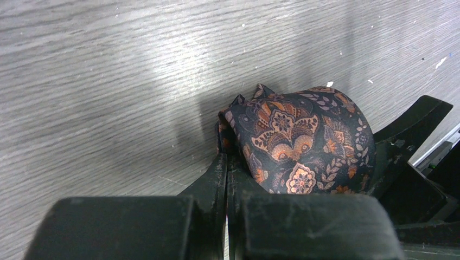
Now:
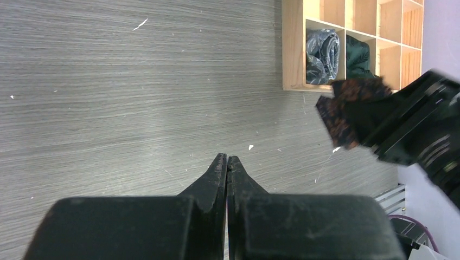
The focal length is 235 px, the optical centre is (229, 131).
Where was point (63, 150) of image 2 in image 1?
out of view
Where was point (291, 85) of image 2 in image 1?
out of view
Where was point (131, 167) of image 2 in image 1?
hidden
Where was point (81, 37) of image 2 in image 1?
out of view
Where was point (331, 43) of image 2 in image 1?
out of view
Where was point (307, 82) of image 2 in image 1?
out of view
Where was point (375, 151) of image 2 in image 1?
moved
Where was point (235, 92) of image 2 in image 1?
out of view
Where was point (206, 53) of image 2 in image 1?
out of view
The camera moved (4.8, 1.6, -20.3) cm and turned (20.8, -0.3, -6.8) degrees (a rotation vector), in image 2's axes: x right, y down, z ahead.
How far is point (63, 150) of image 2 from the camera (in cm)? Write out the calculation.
Same point in image 1: out of view, so can't triangulate
Depth ≈ 26.1 cm
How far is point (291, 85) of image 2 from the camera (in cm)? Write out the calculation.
Same point in image 1: out of view, so can't triangulate
Depth ≈ 40.6 cm
